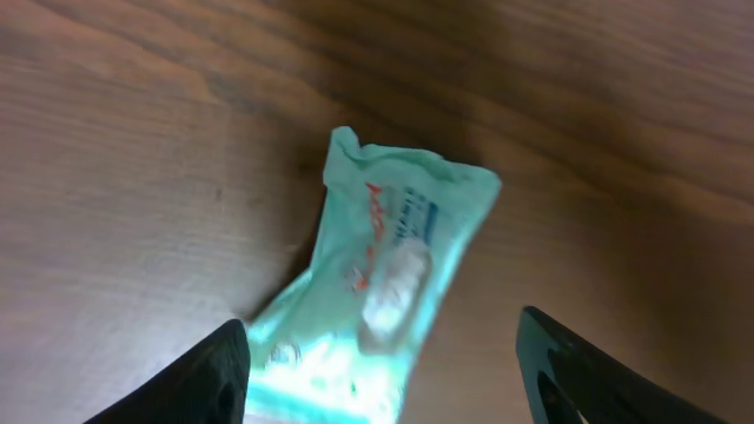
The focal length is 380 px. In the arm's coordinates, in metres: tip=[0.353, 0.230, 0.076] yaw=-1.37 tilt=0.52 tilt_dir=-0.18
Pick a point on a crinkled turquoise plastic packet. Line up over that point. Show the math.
Crinkled turquoise plastic packet: at (338, 333)
Going straight down, the gripper lands at: (347, 311)
Error right in the image ≈ -0.003 m
Error up in the image ≈ -0.008 m
Image right, in the arm's axes = (cos(yaw), sin(yaw)) = (cos(-1.37), sin(-1.37)) = (0.199, -0.980)
Image up, in the arm's axes = (-sin(yaw), cos(yaw)) = (0.980, 0.199)
Move = error right * image right + error up * image up = -0.003 * (0.199, -0.980) + (-0.008) * (0.980, 0.199) = (-0.008, 0.001) m
New position = tip + move = (0.353, 0.230) + (-0.008, 0.001) = (0.345, 0.231) m
Distance to move = sqrt((-0.008)^2 + 0.001^2) = 0.008 m
Already lined up (within 0.02 m)? 0.008 < 0.02, so yes
